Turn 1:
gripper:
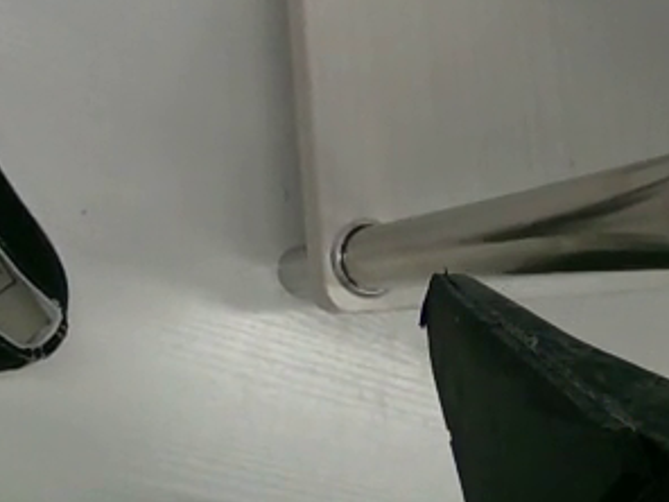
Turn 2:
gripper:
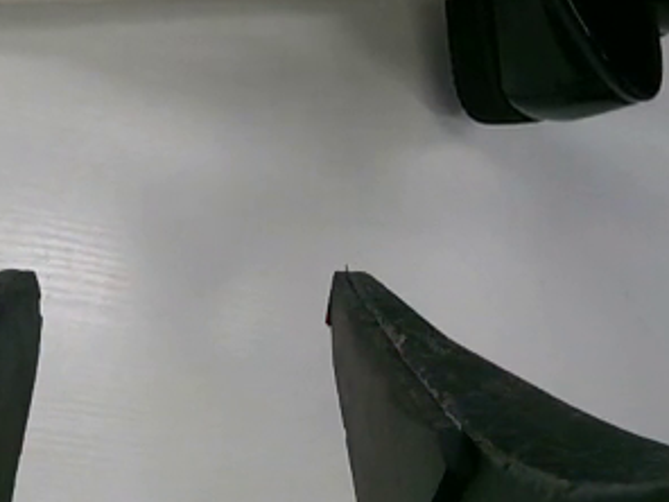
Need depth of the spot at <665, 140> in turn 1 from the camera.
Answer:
It's roughly 0.425m from the lens.
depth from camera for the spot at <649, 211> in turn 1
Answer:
It's roughly 0.212m from the lens.
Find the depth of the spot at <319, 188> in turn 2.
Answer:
About 0.524m from the camera.
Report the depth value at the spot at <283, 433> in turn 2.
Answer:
Estimated at 0.492m.
